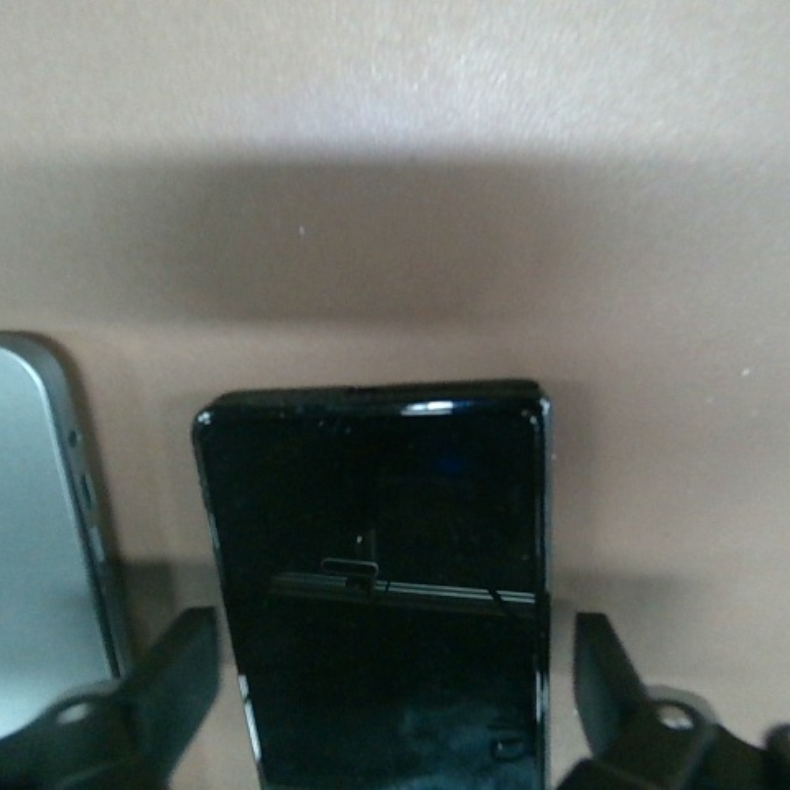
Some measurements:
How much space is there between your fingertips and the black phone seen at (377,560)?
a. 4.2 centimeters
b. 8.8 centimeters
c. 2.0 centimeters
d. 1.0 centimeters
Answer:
a.
